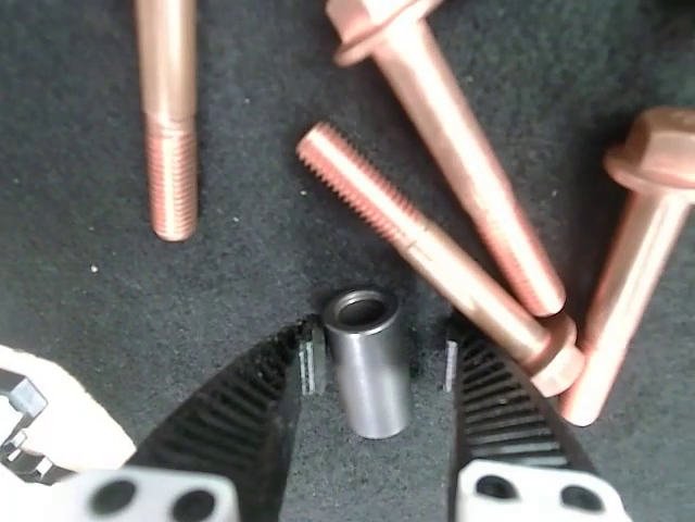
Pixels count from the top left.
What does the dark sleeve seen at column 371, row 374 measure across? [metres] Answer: Maybe 0.02 m.
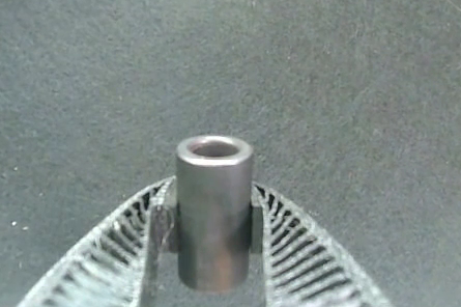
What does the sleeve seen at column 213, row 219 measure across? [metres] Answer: Maybe 0.02 m.
